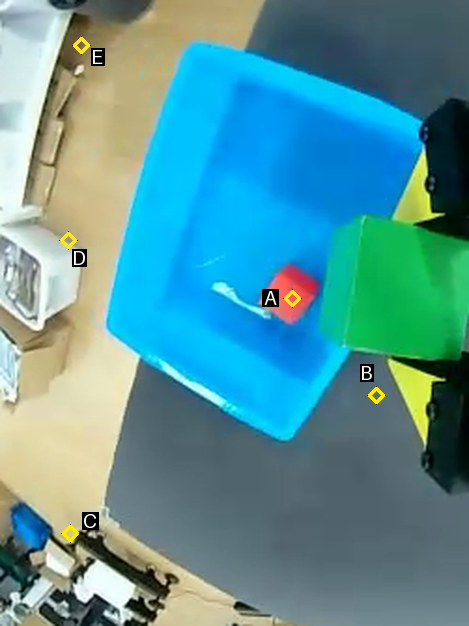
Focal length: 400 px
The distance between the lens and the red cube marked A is 274 millimeters.
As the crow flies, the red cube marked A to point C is 2805 millimeters.
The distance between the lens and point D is 1393 millimeters.
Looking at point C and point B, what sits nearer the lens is point B.
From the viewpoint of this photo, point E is 1084 millimeters away.
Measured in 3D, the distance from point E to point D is 731 millimeters.
